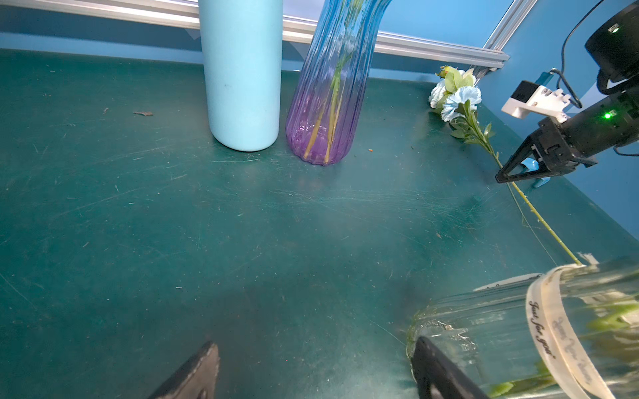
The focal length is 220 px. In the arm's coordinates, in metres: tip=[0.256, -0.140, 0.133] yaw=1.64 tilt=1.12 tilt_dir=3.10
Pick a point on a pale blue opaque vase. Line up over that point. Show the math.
Pale blue opaque vase: at (240, 25)
Going straight down, the gripper lands at: (282, 364)
Gap right in the picture: about -0.076 m
Gap up in the picture: about 0.237 m
Picture right, in the arm's axes = (cos(yaw), sin(yaw)) = (cos(1.64), sin(1.64)) = (-0.069, 0.998)
Picture up, in the arm's axes = (-sin(yaw), cos(yaw)) = (-0.998, -0.069)
Move = gap right * picture right + gap up * picture up = -0.076 * (-0.069, 0.998) + 0.237 * (-0.998, -0.069) = (-0.231, -0.092) m
New position = tip + move = (0.256, -0.140) + (-0.231, -0.092) = (0.025, -0.232) m
Distance to move = sqrt((-0.231)^2 + (-0.092)^2) = 0.249 m
Already lined up (within 0.02 m)? 0.249 >= 0.02, so no
